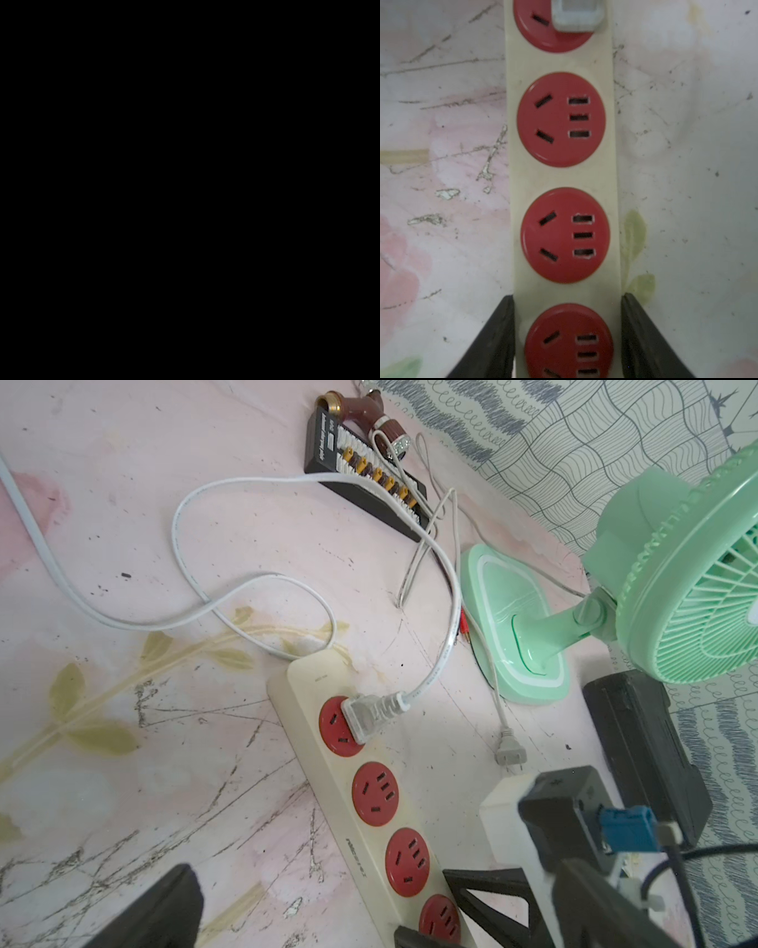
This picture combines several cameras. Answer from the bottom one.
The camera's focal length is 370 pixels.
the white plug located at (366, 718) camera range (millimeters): 235
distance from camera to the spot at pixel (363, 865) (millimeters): 225
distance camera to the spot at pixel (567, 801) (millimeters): 153
